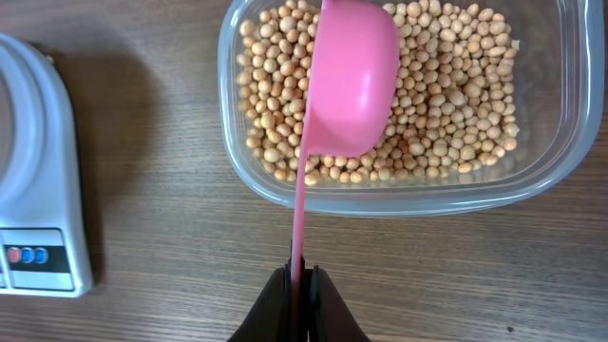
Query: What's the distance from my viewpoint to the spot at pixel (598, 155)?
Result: I'd estimate 181 mm.
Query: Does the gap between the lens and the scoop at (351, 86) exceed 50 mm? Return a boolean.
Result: true
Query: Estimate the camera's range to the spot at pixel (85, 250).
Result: Estimated at 253 mm.
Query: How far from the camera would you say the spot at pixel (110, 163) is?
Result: Close to 252 mm.
